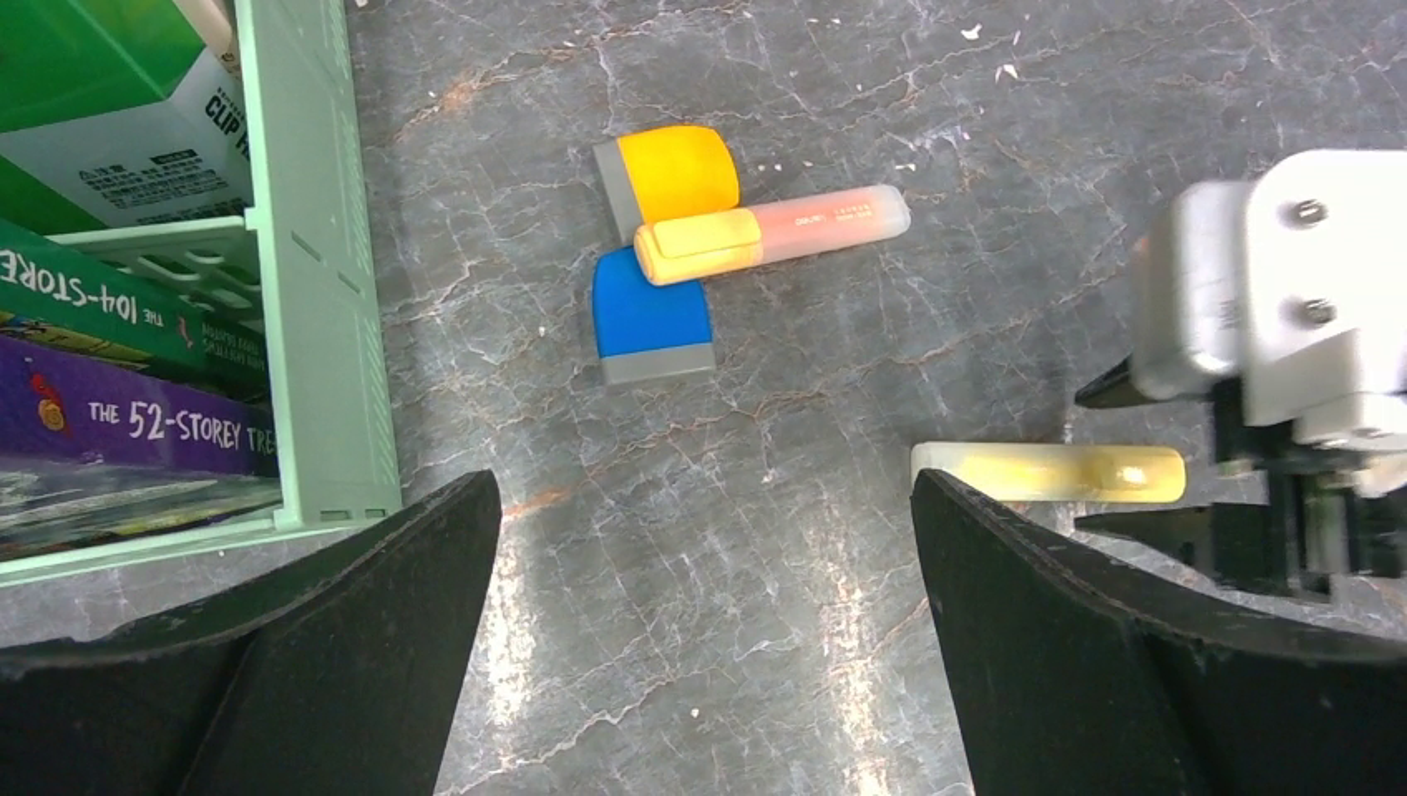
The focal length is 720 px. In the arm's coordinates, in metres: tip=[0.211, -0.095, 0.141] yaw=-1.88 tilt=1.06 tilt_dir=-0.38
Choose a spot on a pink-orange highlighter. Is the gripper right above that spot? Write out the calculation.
Pink-orange highlighter: at (725, 241)
Going straight down, the gripper lands at: (663, 506)
Error right in the picture: about 0.020 m
Error up in the picture: about 0.096 m
Picture right, in the arm's axes = (cos(yaw), sin(yaw)) = (cos(-1.88), sin(-1.88)) = (-0.304, -0.953)
Picture up, in the arm's axes = (-sin(yaw), cos(yaw)) = (0.953, -0.304)
Move = error right * picture right + error up * picture up = 0.020 * (-0.304, -0.953) + 0.096 * (0.953, -0.304) = (0.085, -0.048) m
Goal = tip + move = (0.211, -0.095) + (0.085, -0.048) = (0.296, -0.143) m
Length of the move = sqrt(0.085^2 + (-0.048)^2) = 0.098 m
Lined up (within 0.02 m)? 0.098 >= 0.02, so no
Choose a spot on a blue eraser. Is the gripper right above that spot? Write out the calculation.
Blue eraser: at (652, 319)
Going straight down, the gripper lands at: (663, 506)
Error right in the picture: about -0.006 m
Error up in the picture: about 0.069 m
Picture right, in the arm's axes = (cos(yaw), sin(yaw)) = (cos(-1.88), sin(-1.88)) = (-0.304, -0.953)
Picture up, in the arm's axes = (-sin(yaw), cos(yaw)) = (0.953, -0.304)
Move = error right * picture right + error up * picture up = -0.006 * (-0.304, -0.953) + 0.069 * (0.953, -0.304) = (0.068, -0.015) m
Goal = tip + move = (0.211, -0.095) + (0.068, -0.015) = (0.279, -0.110) m
Length of the move = sqrt(0.068^2 + (-0.015)^2) = 0.070 m
Lined up (within 0.02 m)? 0.070 >= 0.02, so no
